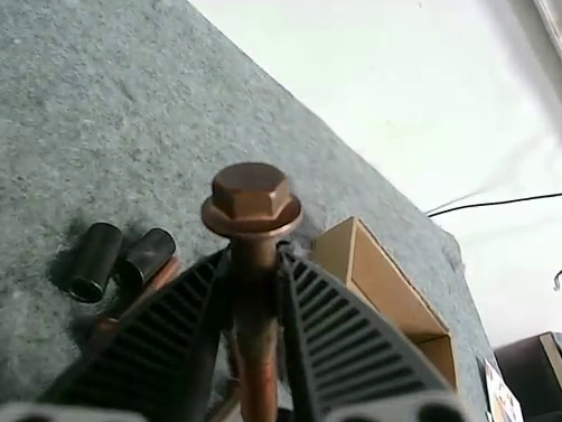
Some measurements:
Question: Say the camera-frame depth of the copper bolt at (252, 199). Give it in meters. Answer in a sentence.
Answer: From the lens, the copper bolt at (252, 199) is about 0.105 meters away.

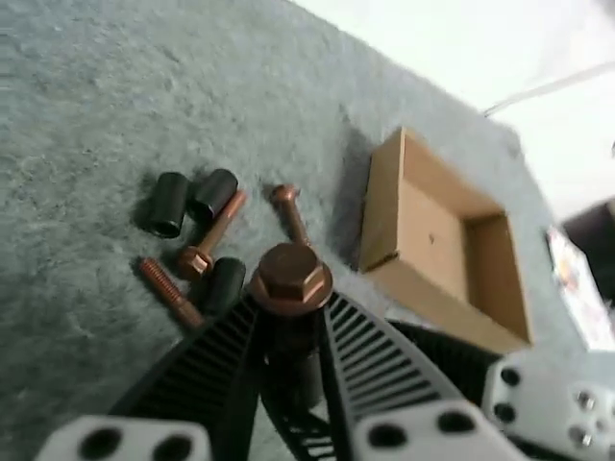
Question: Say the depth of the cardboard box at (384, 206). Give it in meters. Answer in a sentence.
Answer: From the lens, the cardboard box at (384, 206) is about 0.319 meters away.

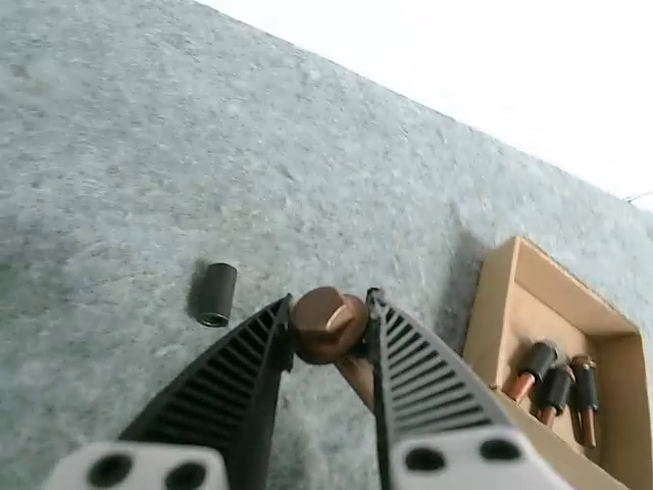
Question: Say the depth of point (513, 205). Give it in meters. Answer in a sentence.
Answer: From the lens, point (513, 205) is about 0.485 meters away.

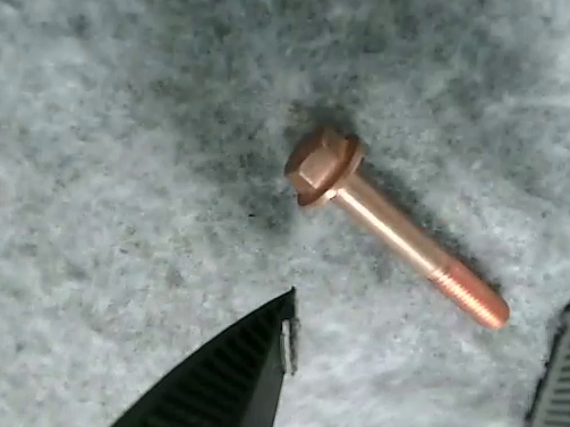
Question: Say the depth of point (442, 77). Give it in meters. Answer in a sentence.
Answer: From the lens, point (442, 77) is about 0.128 meters away.

